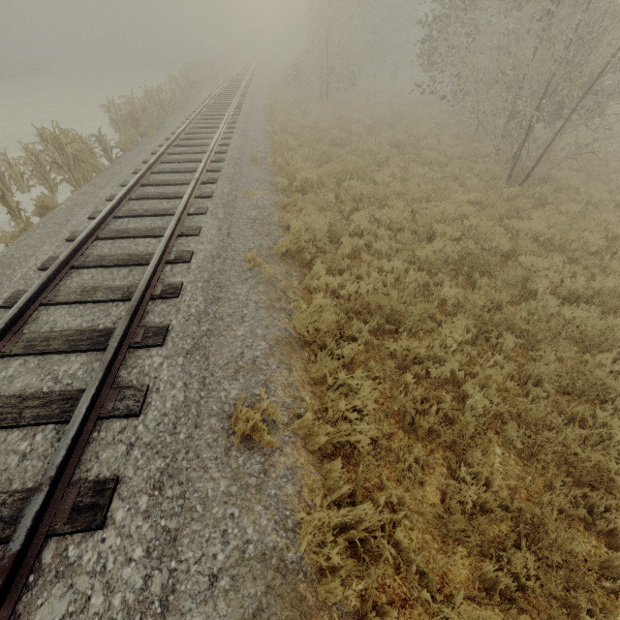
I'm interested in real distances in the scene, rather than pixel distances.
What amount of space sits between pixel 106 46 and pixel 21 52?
24424 millimetres

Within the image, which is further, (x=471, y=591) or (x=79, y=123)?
(x=79, y=123)

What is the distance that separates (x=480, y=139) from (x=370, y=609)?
1664cm

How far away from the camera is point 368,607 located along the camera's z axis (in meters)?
2.54

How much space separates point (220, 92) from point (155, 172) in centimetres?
1789

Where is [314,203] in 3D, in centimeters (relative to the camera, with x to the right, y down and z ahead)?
(12, -280, 819)

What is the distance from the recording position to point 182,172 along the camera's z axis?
909 cm

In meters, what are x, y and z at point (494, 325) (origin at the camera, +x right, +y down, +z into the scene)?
(2.91, 0.24, 4.88)

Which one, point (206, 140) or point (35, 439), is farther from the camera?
point (206, 140)

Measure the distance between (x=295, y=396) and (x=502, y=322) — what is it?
11.1 feet

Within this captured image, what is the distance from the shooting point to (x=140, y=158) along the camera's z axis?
10.2 m

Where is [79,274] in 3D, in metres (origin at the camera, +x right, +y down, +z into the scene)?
(-3.86, -0.59, 5.20)

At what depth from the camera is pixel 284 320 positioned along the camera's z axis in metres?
4.77

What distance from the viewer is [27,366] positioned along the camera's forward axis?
3.74 m

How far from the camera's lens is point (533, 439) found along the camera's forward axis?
3709 mm

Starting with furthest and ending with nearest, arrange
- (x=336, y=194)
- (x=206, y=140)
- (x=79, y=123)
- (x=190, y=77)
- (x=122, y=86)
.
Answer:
(x=122, y=86), (x=190, y=77), (x=79, y=123), (x=206, y=140), (x=336, y=194)

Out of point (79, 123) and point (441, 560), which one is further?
point (79, 123)

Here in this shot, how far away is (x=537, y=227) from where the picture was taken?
22.9ft

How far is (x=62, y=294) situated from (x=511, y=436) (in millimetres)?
6403

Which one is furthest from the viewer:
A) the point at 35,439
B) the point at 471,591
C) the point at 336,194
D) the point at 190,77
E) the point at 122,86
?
the point at 122,86

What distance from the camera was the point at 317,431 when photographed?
341cm

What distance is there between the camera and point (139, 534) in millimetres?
2516
